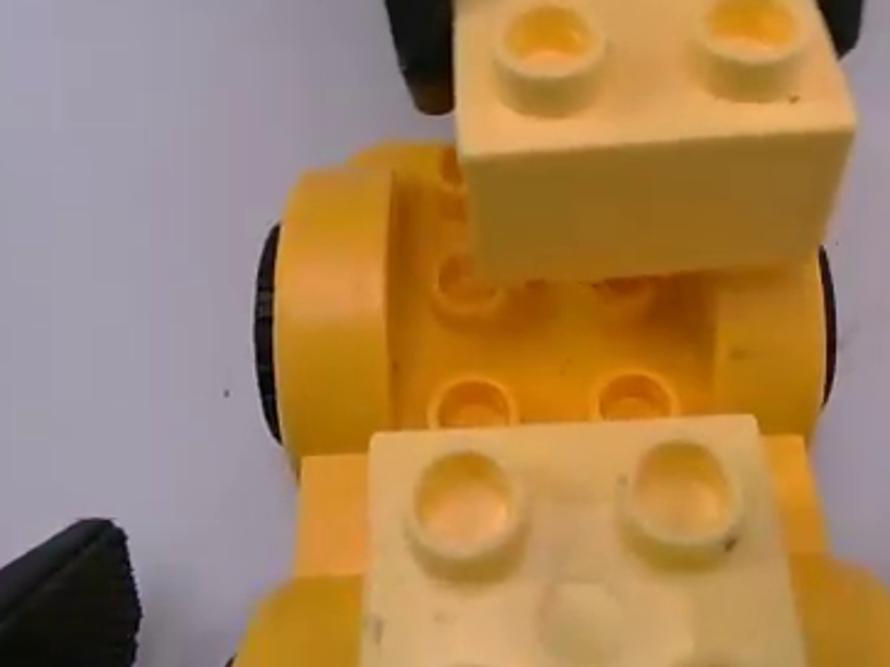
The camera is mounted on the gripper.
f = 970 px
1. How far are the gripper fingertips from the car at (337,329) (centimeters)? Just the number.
3.1
